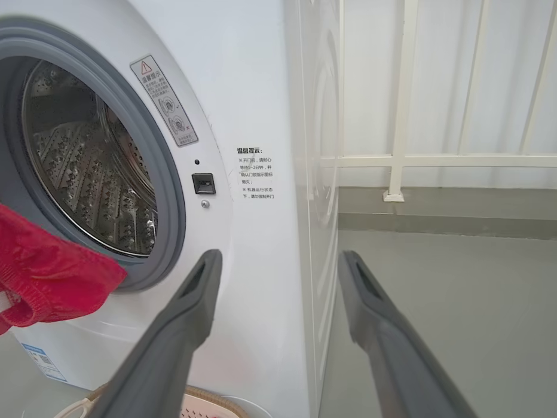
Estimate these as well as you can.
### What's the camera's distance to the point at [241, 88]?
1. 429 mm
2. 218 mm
2

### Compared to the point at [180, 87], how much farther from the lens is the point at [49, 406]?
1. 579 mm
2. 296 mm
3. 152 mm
2

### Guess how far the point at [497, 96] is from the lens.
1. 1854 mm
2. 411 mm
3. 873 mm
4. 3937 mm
3

